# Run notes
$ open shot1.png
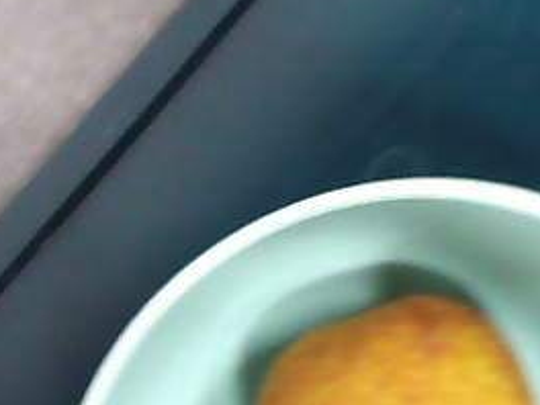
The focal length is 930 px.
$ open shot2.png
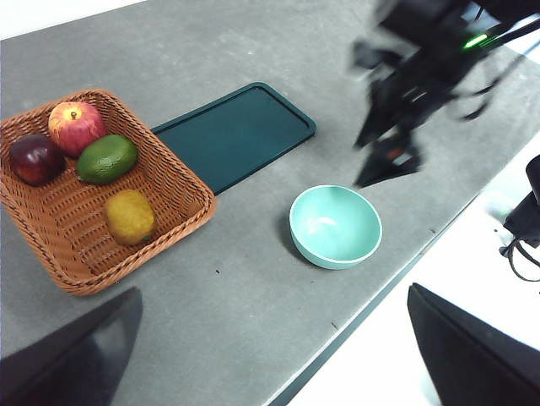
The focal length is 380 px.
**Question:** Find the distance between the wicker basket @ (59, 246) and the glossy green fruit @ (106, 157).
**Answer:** 4.9 in

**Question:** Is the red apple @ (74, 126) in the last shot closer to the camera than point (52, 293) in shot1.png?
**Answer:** No

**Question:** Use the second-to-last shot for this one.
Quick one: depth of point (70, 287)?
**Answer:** 8.8 in

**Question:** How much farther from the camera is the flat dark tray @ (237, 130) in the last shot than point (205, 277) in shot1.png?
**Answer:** 19.1 in

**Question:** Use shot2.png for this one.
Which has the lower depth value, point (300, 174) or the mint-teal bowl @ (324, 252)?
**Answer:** The mint-teal bowl @ (324, 252)

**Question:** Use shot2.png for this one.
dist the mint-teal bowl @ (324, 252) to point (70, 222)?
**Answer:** 13.2 in

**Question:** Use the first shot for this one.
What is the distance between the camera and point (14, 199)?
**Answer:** 8.9 in

